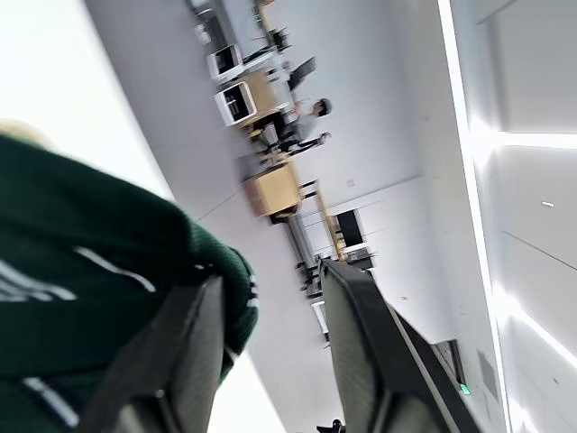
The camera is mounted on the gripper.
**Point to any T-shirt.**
<109, 262>

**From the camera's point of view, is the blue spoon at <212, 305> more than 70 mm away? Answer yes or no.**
I can't find the blue spoon in this picture.

